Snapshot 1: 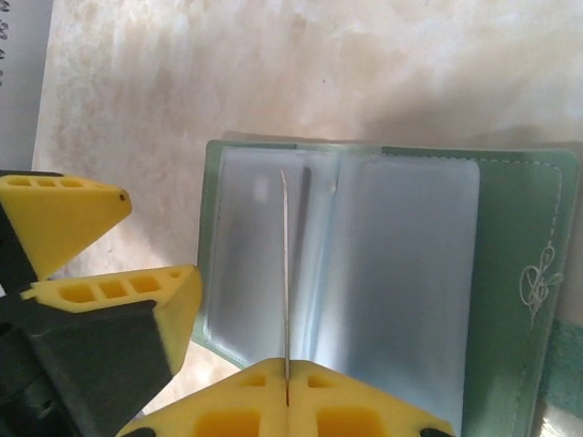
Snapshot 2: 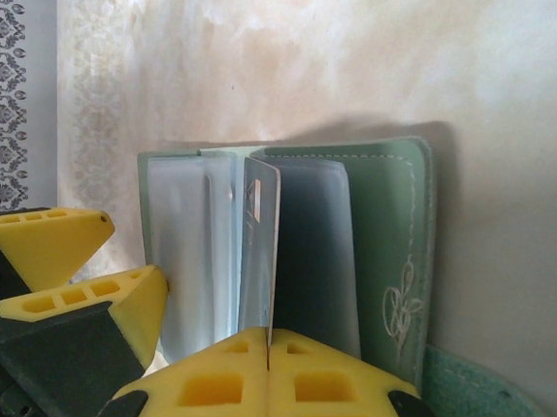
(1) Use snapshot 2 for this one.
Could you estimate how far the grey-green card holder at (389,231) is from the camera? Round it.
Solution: About 8 cm.
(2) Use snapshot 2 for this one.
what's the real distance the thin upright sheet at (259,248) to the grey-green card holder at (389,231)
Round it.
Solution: About 4 cm.
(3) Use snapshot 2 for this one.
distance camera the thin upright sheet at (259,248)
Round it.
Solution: About 11 cm.
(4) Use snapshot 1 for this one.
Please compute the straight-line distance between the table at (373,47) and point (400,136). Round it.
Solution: About 4 cm.
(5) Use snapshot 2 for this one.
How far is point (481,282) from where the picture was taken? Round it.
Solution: About 7 cm.
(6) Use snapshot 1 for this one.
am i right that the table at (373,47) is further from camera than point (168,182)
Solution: No.
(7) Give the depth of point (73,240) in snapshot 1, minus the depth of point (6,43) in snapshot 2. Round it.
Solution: -30 cm.
